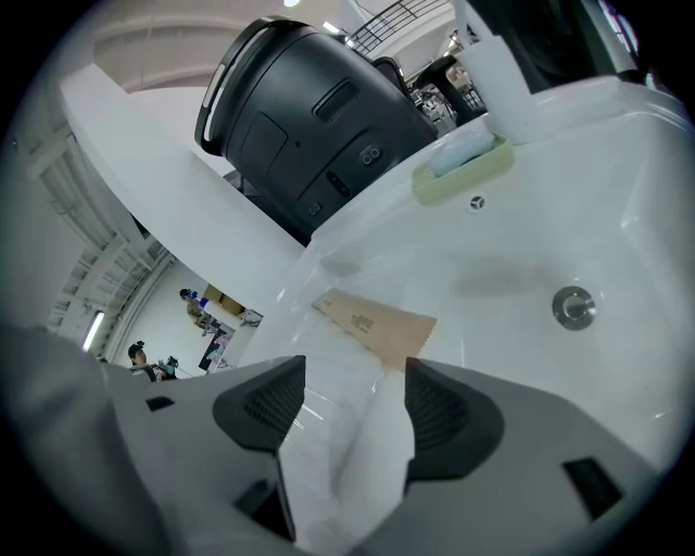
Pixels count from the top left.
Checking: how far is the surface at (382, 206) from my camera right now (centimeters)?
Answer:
About 24.4 cm.
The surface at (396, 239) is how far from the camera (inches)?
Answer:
Close to 9.2 in.
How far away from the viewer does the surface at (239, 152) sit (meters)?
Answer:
0.385 m.
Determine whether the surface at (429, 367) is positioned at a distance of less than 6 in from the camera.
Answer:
Yep
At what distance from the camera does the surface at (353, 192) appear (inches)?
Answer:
The surface at (353, 192) sits about 17.0 in away.
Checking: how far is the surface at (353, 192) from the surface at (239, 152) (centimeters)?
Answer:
Somewhere around 39.7 cm.
